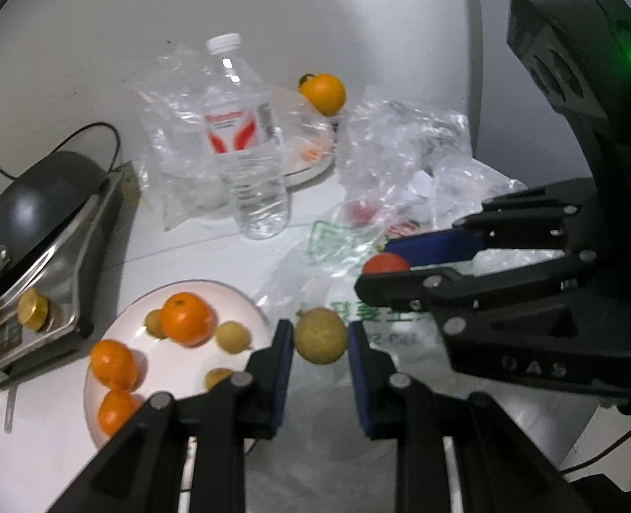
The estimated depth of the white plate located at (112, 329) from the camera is 19.1 cm.
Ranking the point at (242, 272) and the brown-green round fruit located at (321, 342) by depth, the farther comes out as the point at (242, 272).
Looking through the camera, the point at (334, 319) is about 11.6 cm away.
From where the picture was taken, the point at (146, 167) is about 29.7 cm away.
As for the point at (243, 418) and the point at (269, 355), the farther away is the point at (269, 355).
